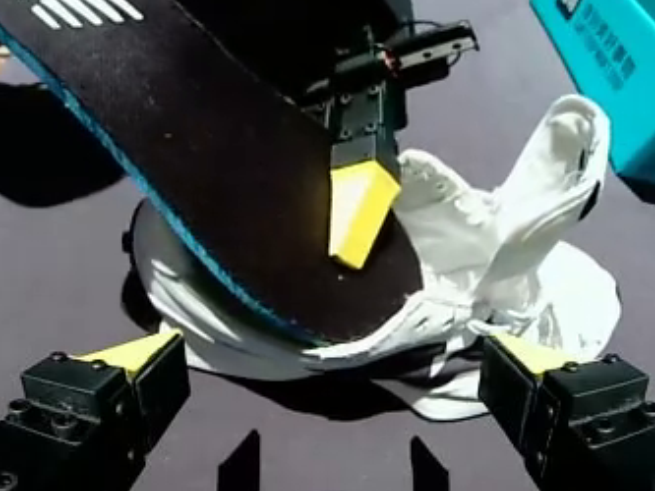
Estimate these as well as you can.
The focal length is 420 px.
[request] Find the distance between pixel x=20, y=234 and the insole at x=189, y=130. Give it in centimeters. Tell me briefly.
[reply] A string stretched from pixel x=20, y=234 to the insole at x=189, y=130 would measure 21 cm.
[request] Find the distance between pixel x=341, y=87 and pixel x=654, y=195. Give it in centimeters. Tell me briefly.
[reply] A string stretched from pixel x=341, y=87 to pixel x=654, y=195 would measure 40 cm.
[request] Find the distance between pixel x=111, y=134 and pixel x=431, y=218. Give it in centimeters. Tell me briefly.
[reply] A string stretched from pixel x=111, y=134 to pixel x=431, y=218 would measure 14 cm.
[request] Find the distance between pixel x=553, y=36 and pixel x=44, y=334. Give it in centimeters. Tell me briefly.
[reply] A string stretched from pixel x=553, y=36 to pixel x=44, y=334 would measure 65 cm.
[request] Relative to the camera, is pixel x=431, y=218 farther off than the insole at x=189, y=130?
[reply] yes
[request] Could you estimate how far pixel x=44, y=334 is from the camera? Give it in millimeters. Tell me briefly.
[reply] Along the camera's viewing axis, pixel x=44, y=334 is 205 mm out.
